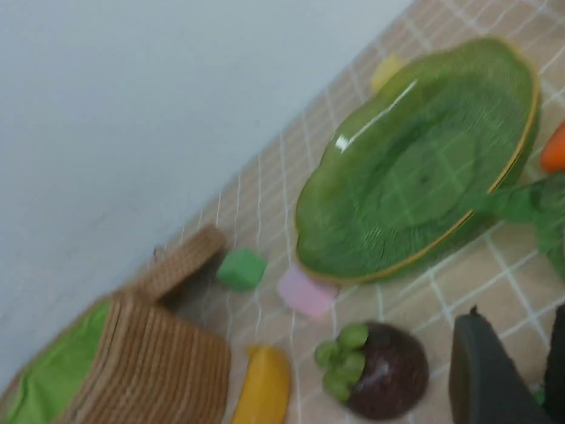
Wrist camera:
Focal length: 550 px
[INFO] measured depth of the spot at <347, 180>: 0.543 m
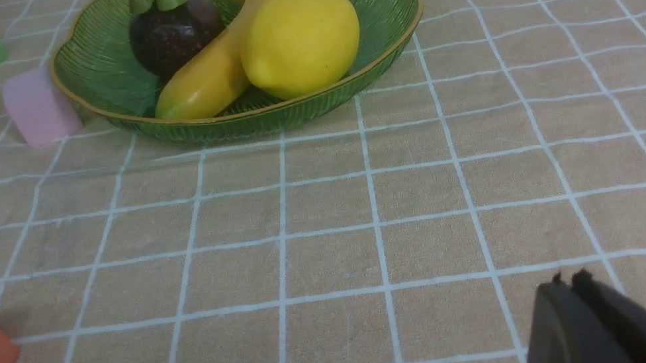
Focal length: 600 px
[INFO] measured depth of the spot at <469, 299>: 0.261 m
